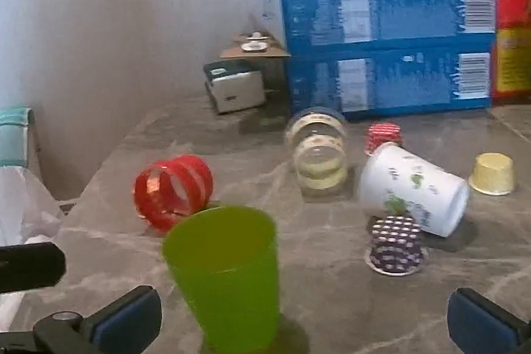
After rotating this photo by 180 degrees, is the white paper cup at column 396, row 180 to the right or left of the green cup at column 221, row 254? -> left
After rotating the picture a whole turn, is the green cup at column 221, row 254 on the right or left of the white paper cup at column 396, row 180? -> left
